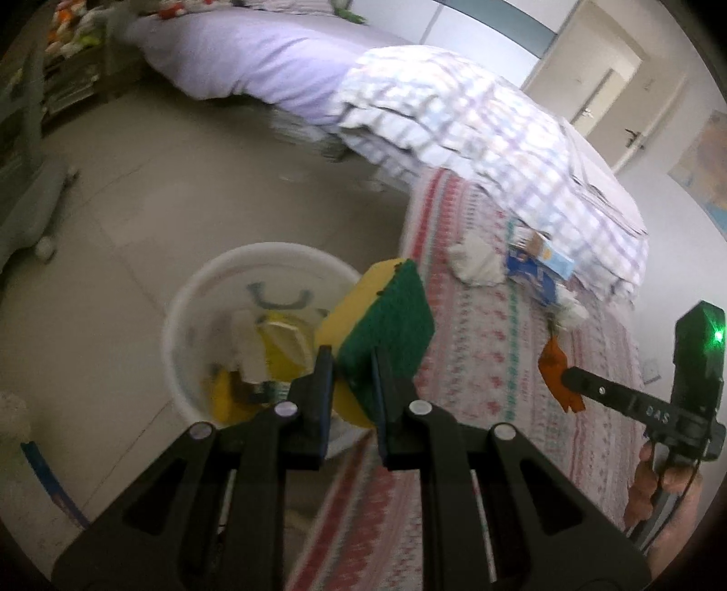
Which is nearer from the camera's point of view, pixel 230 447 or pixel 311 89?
pixel 230 447

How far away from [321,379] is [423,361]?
0.152 metres

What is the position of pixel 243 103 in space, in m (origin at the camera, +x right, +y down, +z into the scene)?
(-0.413, -0.689, 0.835)

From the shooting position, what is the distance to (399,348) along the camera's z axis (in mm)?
139

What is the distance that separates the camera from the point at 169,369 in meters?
0.163

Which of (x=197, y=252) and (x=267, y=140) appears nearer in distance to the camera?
(x=197, y=252)

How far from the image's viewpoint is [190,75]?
0.588m

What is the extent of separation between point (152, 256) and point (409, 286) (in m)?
0.572

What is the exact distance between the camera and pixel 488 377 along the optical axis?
24.2 cm

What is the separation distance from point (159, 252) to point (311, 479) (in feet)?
1.770

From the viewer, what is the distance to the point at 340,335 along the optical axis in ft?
0.385

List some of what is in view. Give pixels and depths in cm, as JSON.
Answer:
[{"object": "checked quilt", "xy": [455, 118], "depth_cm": 36.7}, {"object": "white trash bin", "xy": [182, 291], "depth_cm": 19.5}, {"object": "tiled floor", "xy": [182, 182], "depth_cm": 60.7}]

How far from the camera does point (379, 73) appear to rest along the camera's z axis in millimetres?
376

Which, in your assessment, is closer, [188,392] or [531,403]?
[188,392]

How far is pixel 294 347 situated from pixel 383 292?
0.174 metres

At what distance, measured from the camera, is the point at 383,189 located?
2.833ft

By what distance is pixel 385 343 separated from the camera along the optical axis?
13.0cm

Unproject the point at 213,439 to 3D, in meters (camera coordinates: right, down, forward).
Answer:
(-0.038, 0.042, 0.061)
